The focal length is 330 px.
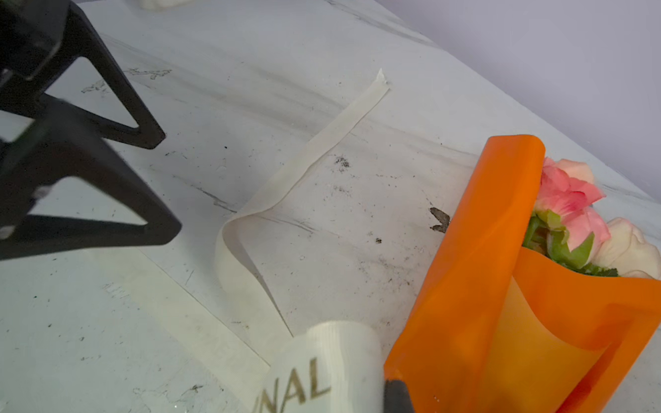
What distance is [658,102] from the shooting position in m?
0.356

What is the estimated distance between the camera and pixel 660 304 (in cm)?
22.8

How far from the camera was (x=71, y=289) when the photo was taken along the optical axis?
273 mm

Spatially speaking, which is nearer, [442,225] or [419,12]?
[442,225]

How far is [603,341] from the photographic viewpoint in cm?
22.1

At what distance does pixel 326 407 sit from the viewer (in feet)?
0.267

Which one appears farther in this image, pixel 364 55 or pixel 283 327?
pixel 364 55

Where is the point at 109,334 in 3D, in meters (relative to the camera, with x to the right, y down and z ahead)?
(-0.149, 0.082, 0.256)

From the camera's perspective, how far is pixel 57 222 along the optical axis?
0.165m

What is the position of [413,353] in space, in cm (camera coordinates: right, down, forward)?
(5.5, 8.9, 21.1)

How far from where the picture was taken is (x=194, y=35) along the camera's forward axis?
488 mm

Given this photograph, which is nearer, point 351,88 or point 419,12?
point 351,88

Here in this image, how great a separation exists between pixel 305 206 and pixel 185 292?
0.120 m

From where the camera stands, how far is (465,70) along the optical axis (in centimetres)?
51.6

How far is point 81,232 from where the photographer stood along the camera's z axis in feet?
0.546

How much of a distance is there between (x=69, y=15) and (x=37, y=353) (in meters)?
0.196

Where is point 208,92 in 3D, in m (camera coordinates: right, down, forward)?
(-0.138, -0.126, 0.421)

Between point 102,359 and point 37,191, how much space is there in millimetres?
153

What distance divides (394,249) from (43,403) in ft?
0.843

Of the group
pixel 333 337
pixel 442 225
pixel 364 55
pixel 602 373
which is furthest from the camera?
pixel 364 55

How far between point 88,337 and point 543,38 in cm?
58.0

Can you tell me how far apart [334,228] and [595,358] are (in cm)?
22.1

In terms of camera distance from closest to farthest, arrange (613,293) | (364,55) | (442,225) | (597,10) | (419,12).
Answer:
(613,293), (442,225), (597,10), (364,55), (419,12)
